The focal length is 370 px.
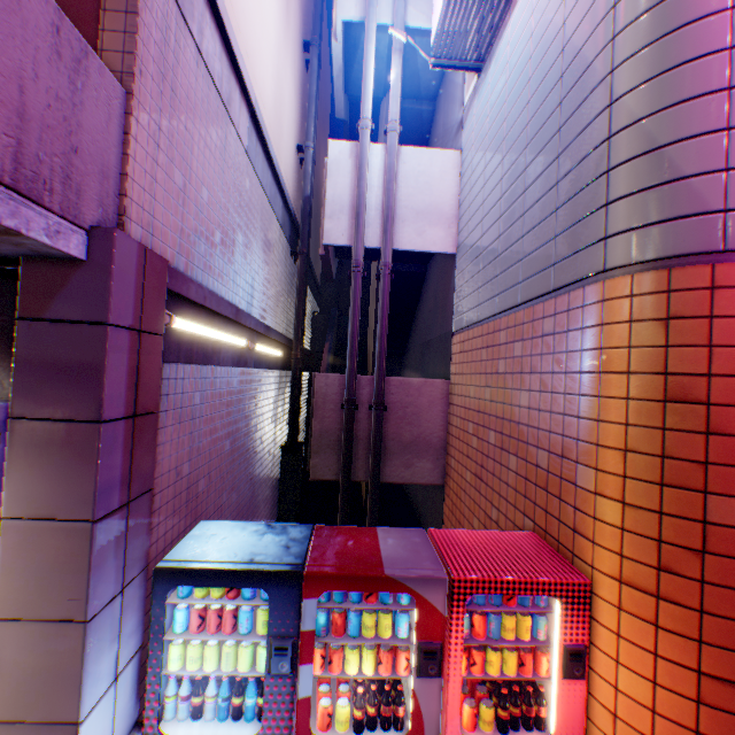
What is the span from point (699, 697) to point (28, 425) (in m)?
4.57

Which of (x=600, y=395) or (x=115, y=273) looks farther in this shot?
(x=600, y=395)

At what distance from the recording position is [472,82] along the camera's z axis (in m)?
6.89

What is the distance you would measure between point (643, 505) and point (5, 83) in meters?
4.37

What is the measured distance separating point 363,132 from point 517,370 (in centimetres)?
542

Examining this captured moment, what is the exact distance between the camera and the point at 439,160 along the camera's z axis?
7.39 meters

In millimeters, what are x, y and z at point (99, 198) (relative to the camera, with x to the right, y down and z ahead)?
(-1662, -1050, 2277)

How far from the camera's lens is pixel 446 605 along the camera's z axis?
284 centimetres

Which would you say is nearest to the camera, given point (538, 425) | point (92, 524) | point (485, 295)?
point (92, 524)

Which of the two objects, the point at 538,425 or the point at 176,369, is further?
the point at 538,425

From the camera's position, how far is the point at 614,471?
9.22 feet

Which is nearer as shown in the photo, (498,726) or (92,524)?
(92,524)

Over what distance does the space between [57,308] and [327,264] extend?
22.2 ft

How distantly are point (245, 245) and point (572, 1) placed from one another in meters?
4.47

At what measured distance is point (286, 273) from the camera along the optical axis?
27.6ft

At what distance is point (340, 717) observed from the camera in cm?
285

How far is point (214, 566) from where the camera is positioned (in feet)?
9.14

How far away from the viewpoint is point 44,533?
2.17 m

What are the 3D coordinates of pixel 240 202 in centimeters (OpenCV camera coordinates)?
(-168, -218, 486)

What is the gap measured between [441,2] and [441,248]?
3633 millimetres

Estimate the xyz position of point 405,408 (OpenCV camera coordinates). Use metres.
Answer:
(0.76, 0.80, 7.25)

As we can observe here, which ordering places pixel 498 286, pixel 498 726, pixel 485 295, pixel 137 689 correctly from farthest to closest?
1. pixel 485 295
2. pixel 498 286
3. pixel 498 726
4. pixel 137 689

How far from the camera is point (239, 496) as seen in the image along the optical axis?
5.58 metres
